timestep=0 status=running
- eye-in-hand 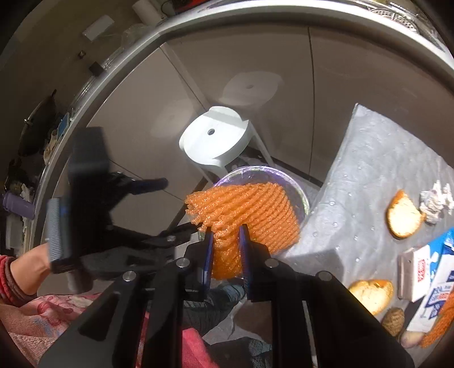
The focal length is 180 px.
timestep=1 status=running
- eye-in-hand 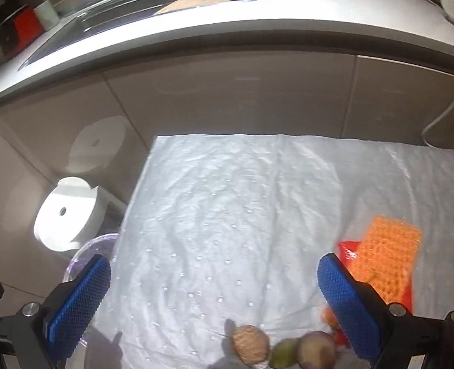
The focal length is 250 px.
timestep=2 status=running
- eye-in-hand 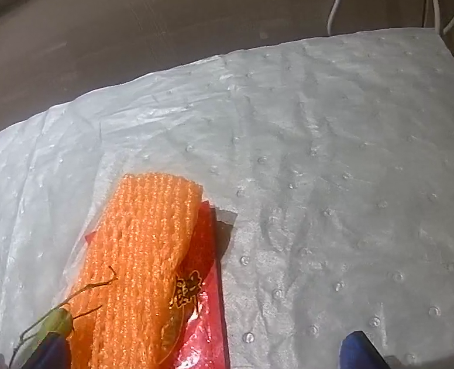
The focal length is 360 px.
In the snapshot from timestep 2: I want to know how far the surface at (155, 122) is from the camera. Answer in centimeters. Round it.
28 cm
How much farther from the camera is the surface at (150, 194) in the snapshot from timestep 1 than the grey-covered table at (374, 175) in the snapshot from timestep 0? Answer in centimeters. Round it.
17 cm
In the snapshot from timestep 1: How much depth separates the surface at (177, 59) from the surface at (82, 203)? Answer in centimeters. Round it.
36 cm
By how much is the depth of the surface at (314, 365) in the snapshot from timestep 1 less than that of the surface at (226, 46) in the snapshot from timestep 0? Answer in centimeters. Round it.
20 cm
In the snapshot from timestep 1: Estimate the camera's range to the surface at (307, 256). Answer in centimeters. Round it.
26 cm
